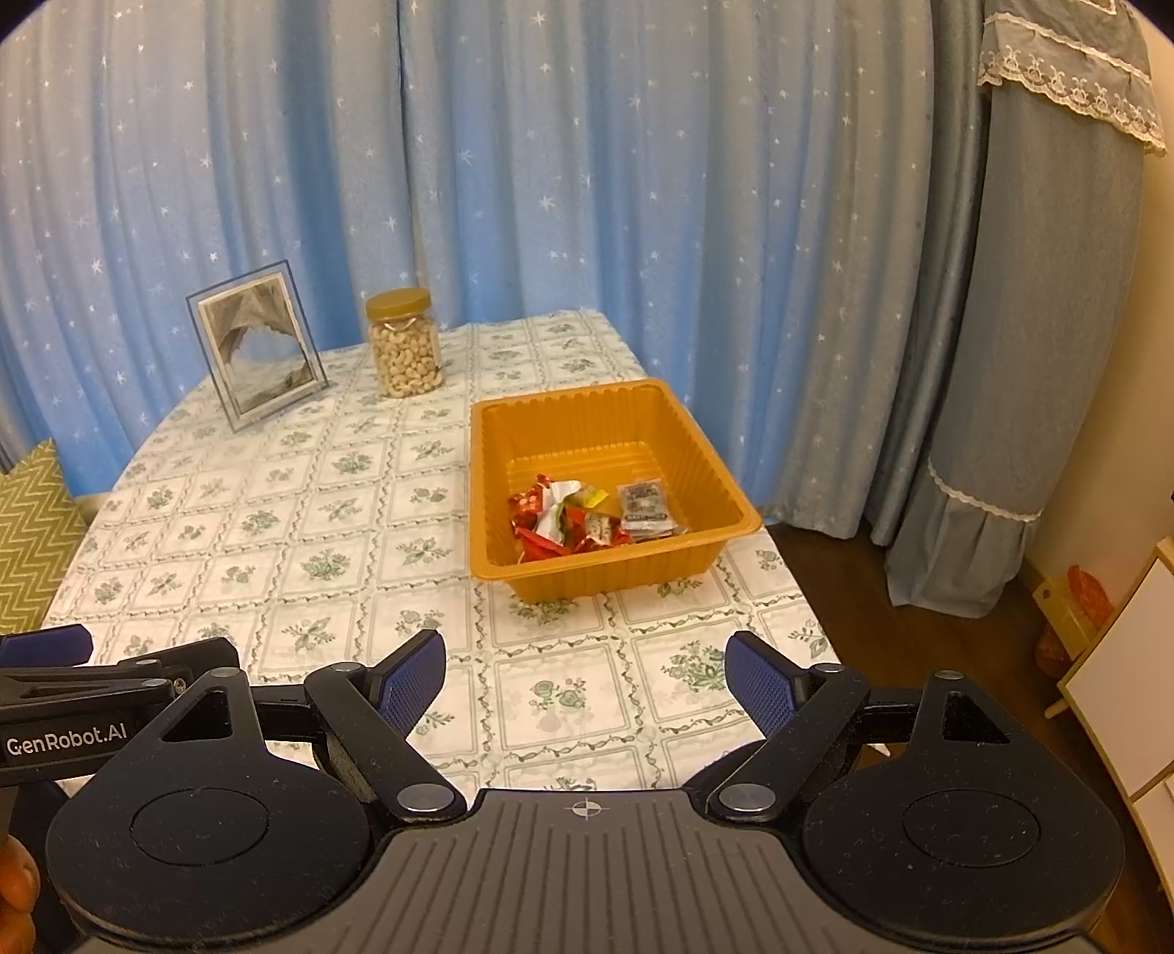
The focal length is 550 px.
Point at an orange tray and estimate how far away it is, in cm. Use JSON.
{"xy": [605, 435], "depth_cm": 60.8}
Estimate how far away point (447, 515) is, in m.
0.534
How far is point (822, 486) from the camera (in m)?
1.480
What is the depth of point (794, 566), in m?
1.493
